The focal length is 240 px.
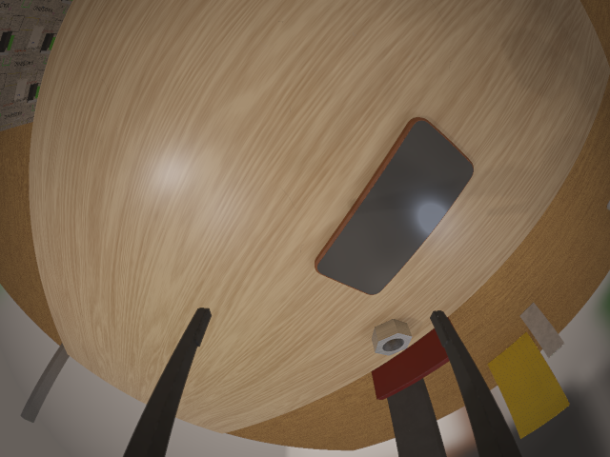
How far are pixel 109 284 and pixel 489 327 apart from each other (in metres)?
2.340

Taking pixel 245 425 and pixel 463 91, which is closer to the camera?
pixel 463 91

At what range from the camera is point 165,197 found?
16.7 cm

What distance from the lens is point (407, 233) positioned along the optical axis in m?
0.173

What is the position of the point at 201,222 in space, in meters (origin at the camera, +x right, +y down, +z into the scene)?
(-0.082, -0.005, 0.177)

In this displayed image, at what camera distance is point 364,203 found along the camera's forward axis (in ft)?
0.530

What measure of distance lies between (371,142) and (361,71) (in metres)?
0.049

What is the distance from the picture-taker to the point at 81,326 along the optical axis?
0.274 m

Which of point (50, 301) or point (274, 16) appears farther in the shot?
point (50, 301)

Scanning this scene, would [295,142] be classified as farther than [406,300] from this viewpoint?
No

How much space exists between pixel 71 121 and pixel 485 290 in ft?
6.290

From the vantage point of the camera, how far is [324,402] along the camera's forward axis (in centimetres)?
196.0

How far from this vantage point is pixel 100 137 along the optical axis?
13.9 centimetres

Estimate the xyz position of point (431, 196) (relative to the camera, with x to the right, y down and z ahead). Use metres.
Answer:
(0.093, -0.024, 0.158)

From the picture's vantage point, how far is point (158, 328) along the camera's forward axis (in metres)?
0.247

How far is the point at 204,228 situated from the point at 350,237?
115 mm

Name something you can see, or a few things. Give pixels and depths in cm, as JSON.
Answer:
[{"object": "nut", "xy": [388, 333], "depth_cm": 21.8}, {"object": "phone", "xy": [396, 208], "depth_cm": 16.3}]

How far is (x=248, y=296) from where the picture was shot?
213 millimetres
